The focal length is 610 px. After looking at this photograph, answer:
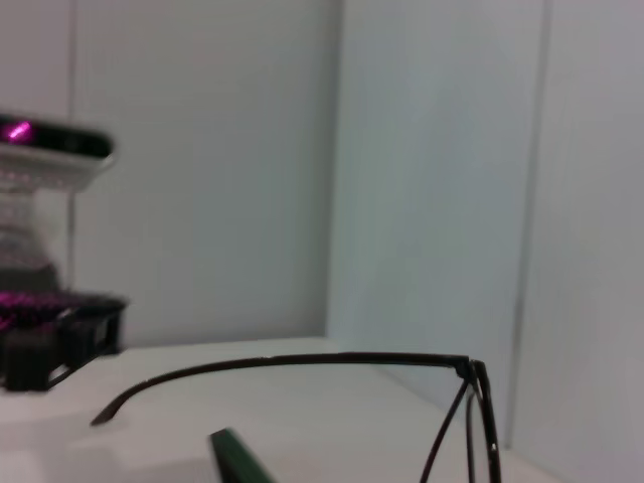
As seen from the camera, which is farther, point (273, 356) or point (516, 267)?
point (273, 356)

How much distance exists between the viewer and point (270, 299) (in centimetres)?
96.8

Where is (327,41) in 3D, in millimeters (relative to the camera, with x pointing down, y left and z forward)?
(-307, 2, 931)

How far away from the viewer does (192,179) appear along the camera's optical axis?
0.88 m

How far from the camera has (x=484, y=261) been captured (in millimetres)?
659

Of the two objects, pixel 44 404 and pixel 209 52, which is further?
pixel 209 52

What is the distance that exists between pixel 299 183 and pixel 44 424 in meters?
0.49

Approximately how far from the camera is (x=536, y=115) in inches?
23.22

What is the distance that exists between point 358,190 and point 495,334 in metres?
0.34

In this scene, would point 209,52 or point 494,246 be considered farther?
point 209,52

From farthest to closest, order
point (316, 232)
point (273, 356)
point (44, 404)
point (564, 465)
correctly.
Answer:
point (316, 232) → point (273, 356) → point (44, 404) → point (564, 465)

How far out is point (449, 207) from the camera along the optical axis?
2.334 ft

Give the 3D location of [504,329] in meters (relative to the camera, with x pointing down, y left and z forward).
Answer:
(0.089, -0.182, 0.633)

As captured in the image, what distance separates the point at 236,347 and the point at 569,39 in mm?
610

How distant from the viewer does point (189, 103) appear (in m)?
0.85

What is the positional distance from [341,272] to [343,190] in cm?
12.8

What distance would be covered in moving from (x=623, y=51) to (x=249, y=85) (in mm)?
529

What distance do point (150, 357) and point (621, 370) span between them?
586 millimetres

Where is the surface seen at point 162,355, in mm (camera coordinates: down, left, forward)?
(156, 231, 849)

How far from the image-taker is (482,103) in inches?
25.91

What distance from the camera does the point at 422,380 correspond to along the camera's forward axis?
76.9 cm

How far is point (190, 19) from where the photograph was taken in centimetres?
83.3

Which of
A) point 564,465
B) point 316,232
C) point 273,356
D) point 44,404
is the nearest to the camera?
point 564,465
